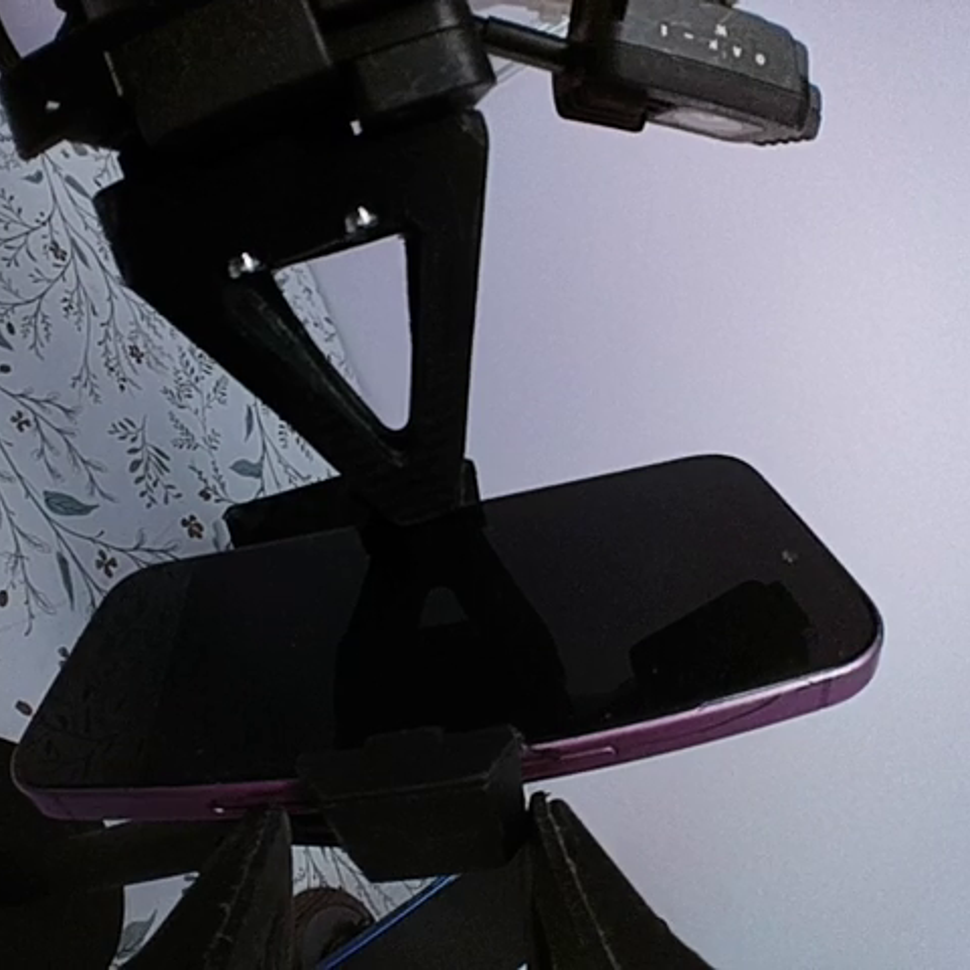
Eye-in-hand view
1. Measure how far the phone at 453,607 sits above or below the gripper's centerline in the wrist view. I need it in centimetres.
Up by 1.6 cm
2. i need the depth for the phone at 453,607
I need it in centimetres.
12.0 cm
